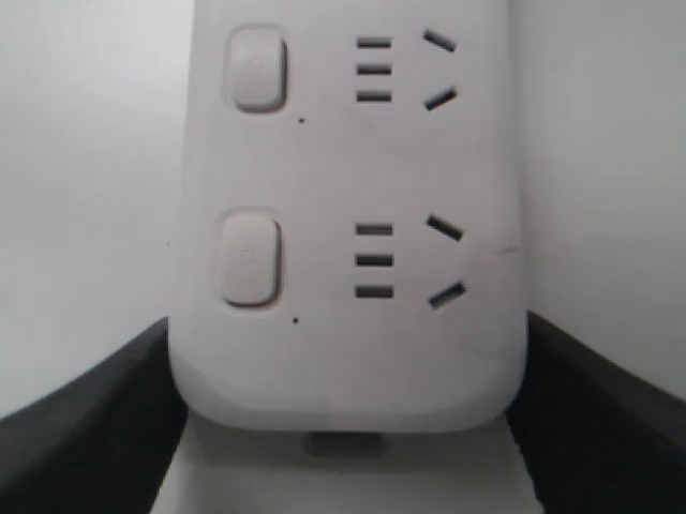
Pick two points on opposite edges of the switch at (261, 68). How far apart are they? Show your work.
True size ~ 1.3 cm
Endpoints: (226, 67), (286, 70)
Apparent size = sqrt((286 - 226)**2 + (70 - 67)**2) = 60 px
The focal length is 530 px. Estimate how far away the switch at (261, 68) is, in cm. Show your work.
Depth = focal length * true size / apparent size = 530 * 1.3 / 60 = 11.5 cm
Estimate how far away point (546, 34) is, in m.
0.15
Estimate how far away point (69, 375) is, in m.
0.13
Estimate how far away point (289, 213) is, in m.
0.11
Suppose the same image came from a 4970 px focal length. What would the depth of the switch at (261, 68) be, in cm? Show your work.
Depth = focal length * true size / apparent size = 4970 * 1.3 / 60 = 107.7 cm
